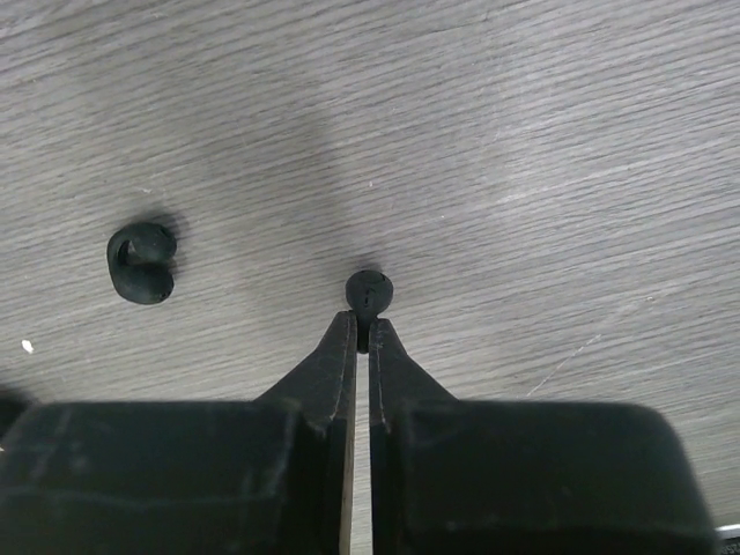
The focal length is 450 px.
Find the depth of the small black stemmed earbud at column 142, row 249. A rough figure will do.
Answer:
0.14 m
